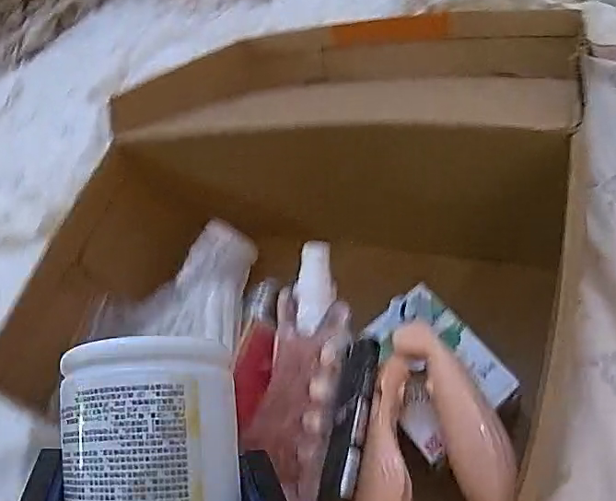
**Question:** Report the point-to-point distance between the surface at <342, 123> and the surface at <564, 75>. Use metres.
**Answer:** 0.199m

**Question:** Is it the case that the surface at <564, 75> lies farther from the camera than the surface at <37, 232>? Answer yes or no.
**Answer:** No

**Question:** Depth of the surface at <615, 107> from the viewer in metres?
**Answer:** 0.328m

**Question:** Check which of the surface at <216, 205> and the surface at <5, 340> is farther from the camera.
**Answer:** The surface at <216, 205>

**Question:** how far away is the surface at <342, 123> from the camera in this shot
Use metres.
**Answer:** 0.274m

